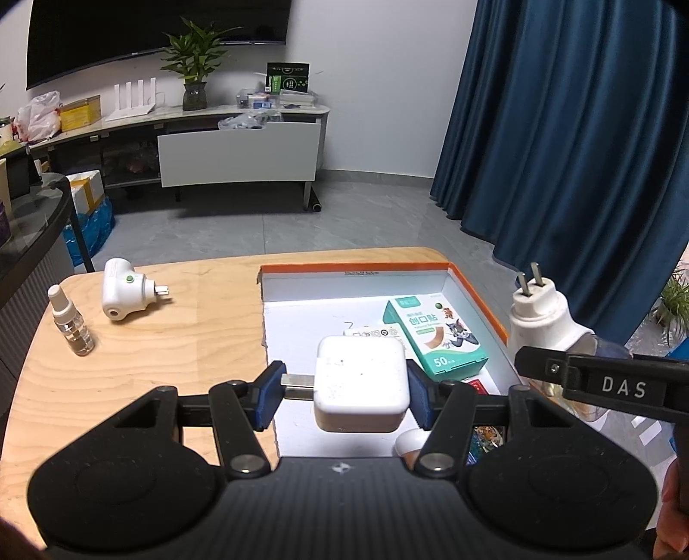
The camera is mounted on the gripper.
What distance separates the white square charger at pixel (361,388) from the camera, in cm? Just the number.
12.6

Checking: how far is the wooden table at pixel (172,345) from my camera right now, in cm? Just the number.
28.5

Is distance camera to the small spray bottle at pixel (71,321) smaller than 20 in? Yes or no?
Yes.

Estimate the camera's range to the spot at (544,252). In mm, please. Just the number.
1033

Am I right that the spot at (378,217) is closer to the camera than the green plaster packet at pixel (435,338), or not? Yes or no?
No.

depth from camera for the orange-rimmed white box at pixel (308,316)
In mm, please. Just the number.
340

